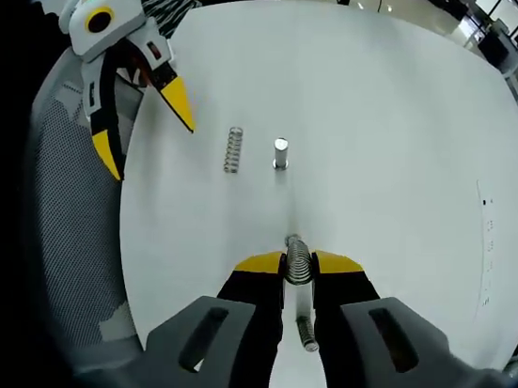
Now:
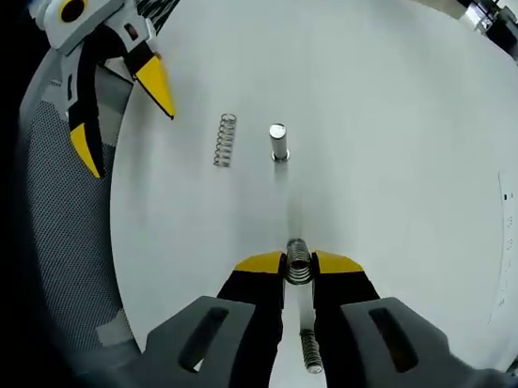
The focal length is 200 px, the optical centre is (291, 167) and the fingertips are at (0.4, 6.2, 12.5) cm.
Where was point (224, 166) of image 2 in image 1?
[232, 172]
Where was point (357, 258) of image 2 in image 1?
[356, 258]
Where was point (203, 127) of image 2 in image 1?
[213, 138]
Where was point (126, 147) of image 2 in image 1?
[137, 153]
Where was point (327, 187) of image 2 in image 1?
[320, 192]
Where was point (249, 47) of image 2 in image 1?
[253, 66]
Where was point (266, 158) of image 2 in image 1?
[268, 166]
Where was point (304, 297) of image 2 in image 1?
[303, 296]
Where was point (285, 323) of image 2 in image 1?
[284, 322]
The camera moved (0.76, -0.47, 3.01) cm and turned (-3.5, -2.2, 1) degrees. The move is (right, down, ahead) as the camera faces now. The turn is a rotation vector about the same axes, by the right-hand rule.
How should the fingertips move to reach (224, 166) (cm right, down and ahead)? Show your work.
In image 1: (232, 172)
Lens distortion: small
Corrected for the turn = (232, 172) rotated by (3.5, 2.2, -1) degrees = (240, 161)
Disparity in x = 240 - 224 = 16 px
Pixels from centre = 240 - 291 = -51 px
Depth = (focal length * move right - pixels from centre * move ahead) / disparity = (200 * 0.76 - (-51) * 3.01) / 16 = (152 - (-153.51)) / 16 = 305.51 / 16 = 19.1 cm
Right of the camera ≈ -6.7 cm
Down from the camera ≈ -0.1 cm
From the fingertips = (right, down, depth) - fingertips = (-6.7, -0.1, 19.1) - (0.4, 6.2, 12.5) = (-7.1, -6.3, 6.6) cm
Is that point where the fingertips would close? no
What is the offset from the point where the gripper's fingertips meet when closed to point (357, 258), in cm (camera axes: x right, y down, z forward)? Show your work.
In image 1: (356, 258)
Lens distortion: too large to triangulate
Depth by eye ≈ 16.5 cm
Right of the camera ≈ 6.1 cm
Down from the camera ≈ 8.5 cm
From the fingertips = (right, down, depth) - fingertips = (6.1, 8.5, 16.5) - (0.4, 6.2, 12.5) = (5.7, 2.3, 4.0) cm
Is that point where the fingertips would close? no
